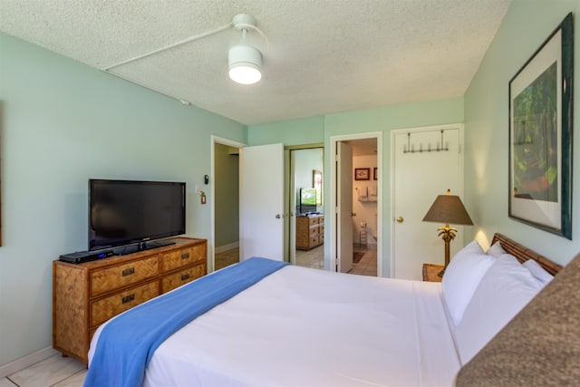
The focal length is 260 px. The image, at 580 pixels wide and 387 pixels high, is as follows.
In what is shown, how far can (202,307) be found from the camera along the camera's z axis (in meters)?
1.51

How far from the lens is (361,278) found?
2.06 metres

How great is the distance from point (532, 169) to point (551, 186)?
20 centimetres

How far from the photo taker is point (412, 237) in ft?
10.9

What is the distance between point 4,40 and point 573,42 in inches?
128

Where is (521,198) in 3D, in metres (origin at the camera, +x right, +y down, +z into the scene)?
(1.24, 0.02, 1.40)

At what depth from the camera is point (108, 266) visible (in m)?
2.04

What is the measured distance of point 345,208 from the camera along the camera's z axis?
4.11 m

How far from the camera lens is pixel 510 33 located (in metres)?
1.61

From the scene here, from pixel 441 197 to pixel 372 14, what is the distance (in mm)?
1619

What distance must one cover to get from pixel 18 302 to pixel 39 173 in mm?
972

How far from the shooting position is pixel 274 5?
5.27 ft

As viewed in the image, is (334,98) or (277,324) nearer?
(277,324)

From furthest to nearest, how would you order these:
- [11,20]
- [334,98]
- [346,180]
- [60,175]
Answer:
[346,180] > [334,98] > [60,175] > [11,20]

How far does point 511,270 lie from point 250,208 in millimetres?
3551

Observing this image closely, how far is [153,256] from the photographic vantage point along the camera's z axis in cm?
239

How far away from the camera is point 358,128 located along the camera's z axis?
143 inches

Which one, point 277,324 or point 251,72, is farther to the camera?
point 251,72

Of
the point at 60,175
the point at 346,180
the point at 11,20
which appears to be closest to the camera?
the point at 11,20

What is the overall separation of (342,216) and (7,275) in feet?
11.5

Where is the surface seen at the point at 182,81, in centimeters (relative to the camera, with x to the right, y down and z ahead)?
(-110, -116, 269)

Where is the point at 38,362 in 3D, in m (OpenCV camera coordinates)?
(-1.95, 1.31, 2.03)
